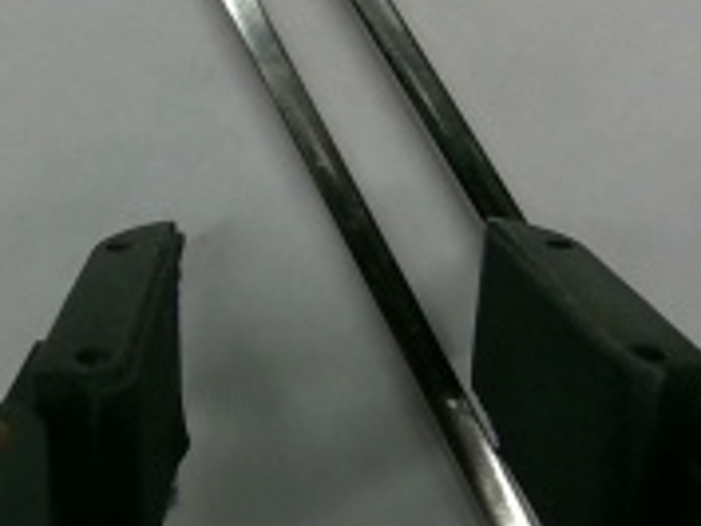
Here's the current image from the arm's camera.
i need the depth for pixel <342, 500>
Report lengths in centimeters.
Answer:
11.9
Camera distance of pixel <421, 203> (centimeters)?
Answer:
11.7
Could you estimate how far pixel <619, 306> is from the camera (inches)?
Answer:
3.1
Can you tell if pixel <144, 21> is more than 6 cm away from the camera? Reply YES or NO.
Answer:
YES
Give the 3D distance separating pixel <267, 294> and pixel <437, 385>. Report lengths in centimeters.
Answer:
2.6
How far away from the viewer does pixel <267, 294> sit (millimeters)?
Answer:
116
